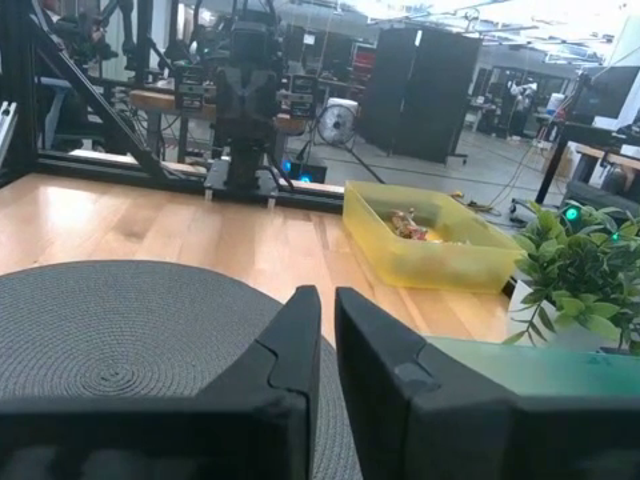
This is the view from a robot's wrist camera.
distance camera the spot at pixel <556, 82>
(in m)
about 4.555 m
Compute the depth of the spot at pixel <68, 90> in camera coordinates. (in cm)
about 68.9 cm
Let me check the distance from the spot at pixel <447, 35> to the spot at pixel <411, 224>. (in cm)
about 467.6 cm
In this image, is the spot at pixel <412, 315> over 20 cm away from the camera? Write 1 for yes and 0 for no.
1
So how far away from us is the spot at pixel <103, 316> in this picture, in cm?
about 36.9 cm
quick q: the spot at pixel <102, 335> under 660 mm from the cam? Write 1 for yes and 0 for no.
1
